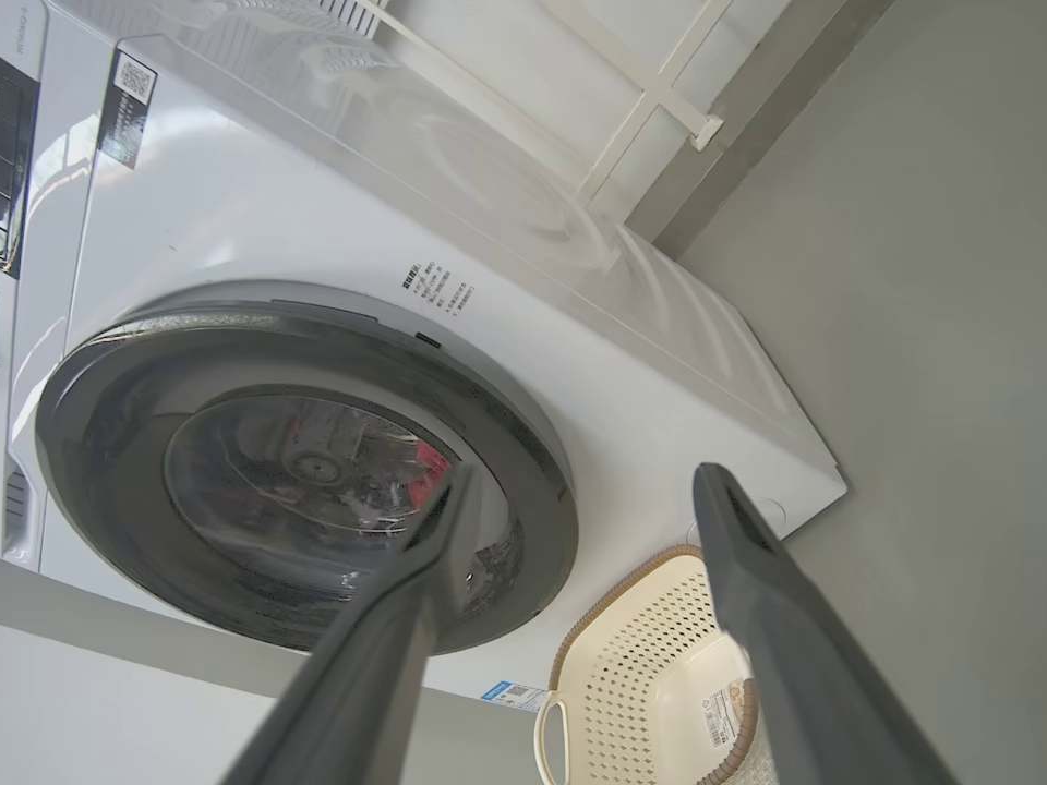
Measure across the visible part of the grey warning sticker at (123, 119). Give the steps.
Actual span ≈ 6.4 cm
Edges: (114, 159), (137, 60)
Span in pixels = √((137 - 114)² + (159 - 60)²) = 102 px
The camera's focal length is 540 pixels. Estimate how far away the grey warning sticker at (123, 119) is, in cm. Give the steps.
Depth = focal length · actual span / span in pixels = 540 · 6.4 / 102 = 33.9 cm
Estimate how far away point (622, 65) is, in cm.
111.2
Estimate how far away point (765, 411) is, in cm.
57.4
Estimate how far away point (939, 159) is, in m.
0.688
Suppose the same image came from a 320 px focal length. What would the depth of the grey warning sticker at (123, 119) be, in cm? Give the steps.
Depth = focal length · actual span / span in pixels = 320 · 6.4 / 102 = 20.1 cm
